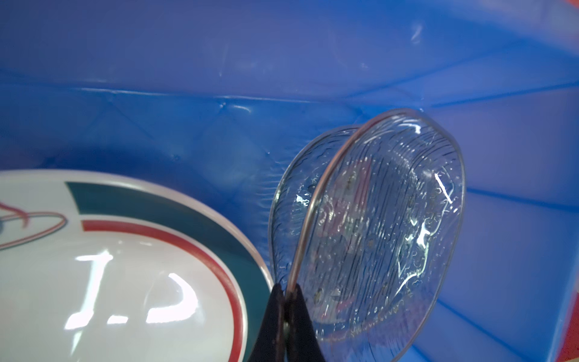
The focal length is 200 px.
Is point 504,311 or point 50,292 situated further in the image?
point 504,311

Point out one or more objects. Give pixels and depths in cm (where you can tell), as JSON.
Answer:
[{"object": "clear glass plate", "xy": [375, 225]}, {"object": "white dark-rimmed plate", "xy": [125, 266], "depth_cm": 9.6}]

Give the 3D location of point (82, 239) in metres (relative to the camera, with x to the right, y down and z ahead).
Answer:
(-0.086, 0.025, 0.085)

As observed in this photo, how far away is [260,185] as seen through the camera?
0.128 meters

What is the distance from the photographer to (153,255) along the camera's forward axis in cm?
10.0

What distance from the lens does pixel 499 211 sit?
5.26 inches

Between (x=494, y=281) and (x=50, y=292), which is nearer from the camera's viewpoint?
(x=50, y=292)

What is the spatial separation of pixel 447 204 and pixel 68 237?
8.59 inches

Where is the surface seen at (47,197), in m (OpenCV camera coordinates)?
(-0.085, 0.007, 0.073)

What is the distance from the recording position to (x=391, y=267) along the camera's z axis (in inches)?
5.34

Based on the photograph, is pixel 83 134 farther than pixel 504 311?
No

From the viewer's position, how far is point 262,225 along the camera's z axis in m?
0.133

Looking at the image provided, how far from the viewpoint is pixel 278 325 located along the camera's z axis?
6.8cm

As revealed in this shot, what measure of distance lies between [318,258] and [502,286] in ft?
0.438

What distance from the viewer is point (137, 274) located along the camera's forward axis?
99mm

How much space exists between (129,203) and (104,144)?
0.033 m

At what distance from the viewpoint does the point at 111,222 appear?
0.281 feet
